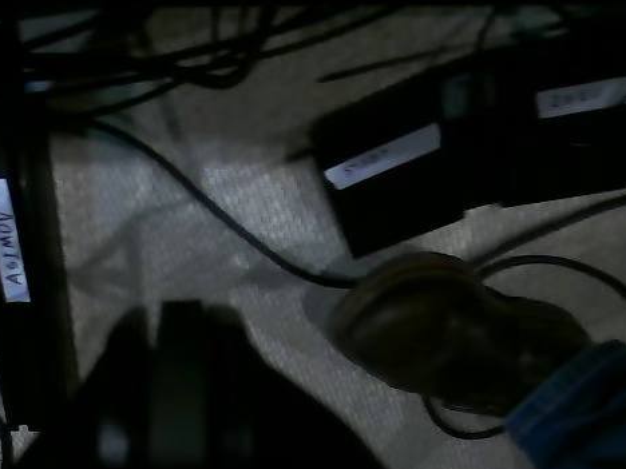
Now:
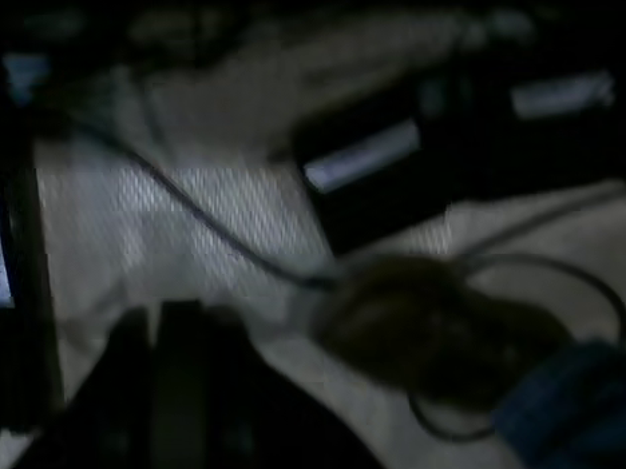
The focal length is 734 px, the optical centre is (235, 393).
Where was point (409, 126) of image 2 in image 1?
[432, 127]
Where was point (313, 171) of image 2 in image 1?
[333, 170]
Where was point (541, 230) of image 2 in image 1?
[561, 232]
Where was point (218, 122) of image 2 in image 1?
[237, 121]
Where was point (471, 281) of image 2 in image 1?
[489, 280]
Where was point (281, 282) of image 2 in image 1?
[298, 280]
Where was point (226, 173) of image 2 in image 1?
[244, 170]
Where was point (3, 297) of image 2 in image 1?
[20, 292]
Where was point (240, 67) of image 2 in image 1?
[260, 66]
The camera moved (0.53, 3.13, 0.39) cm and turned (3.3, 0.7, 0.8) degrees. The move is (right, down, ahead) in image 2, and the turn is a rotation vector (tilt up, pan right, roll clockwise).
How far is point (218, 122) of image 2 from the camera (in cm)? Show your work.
In image 1: (237, 121)
Lens distortion: small
Corrected for the turn = (237, 121) rotated by (-3.3, -0.7, -0.8) degrees = (225, 168)
Disparity in y = 168 - 122 = 46 px
Pixels from centre = 168 - 393 = -225 px
Depth = (focal length · move down - pixels from centre · move ahead) / disparity = (734 · 3.13 - (-225) · 0.39) / 46 = (2297.42 - (-87.75)) / 46 = 2385.17 / 46 = 51.9 cm
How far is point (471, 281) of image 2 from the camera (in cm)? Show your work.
In image 1: (489, 280)
Lens distortion: small
Corrected for the turn = (489, 280) rotated by (-3.3, -0.7, -0.8) degrees = (476, 320)
Disparity in y = 320 - 281 = 39 px
Pixels from centre = 320 - 393 = -73 px
Depth = (focal length · move down - pixels from centre · move ahead) / disparity = (734 · 3.13 - (-73) · 0.39) / 39 = (2297.42 - (-28.47)) / 39 = 2325.89 / 39 = 59.6 cm
